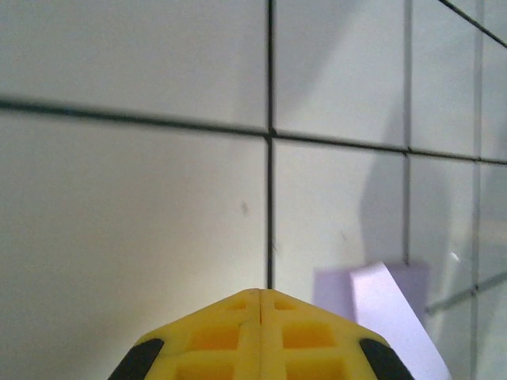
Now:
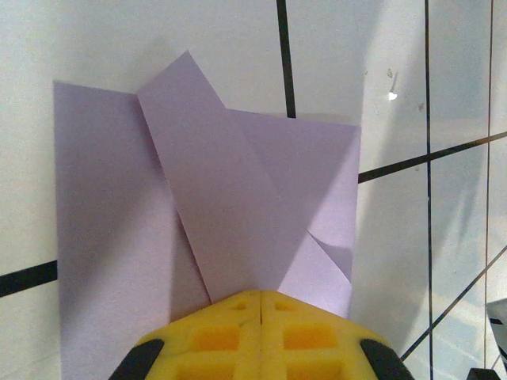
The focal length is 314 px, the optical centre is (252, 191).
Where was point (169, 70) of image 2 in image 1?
[363, 266]
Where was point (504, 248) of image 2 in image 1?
out of view
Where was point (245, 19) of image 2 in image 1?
[391, 234]
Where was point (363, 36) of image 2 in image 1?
[440, 224]
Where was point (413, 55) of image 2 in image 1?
[467, 226]
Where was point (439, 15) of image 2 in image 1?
[483, 196]
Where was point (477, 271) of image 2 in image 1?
out of view
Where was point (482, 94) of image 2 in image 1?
out of view
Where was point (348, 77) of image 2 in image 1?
[431, 250]
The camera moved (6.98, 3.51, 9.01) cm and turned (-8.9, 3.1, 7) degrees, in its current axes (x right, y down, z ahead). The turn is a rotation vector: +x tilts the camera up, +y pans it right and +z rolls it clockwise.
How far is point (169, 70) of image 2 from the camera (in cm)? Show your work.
In image 1: (363, 266)
Lens distortion: small
With the camera's turn undone = (363, 266) rotated by (8.9, -3.1, -7) degrees = (347, 203)
Shift in x = 347 - 169 = 178 px
Pixels from centre = 347 - 252 = 95 px
Depth = (focal length · move right - pixels from centre · move ahead) / shift = (314 · 6.98 - 95 · 9.01) / 178 = (2191.72 - 855.95) / 178 = 1335.77 / 178 = 7.5 cm
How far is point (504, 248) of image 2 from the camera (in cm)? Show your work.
In image 1: out of view, so can't triangulate
Estimated depth ≈ 27.1 cm
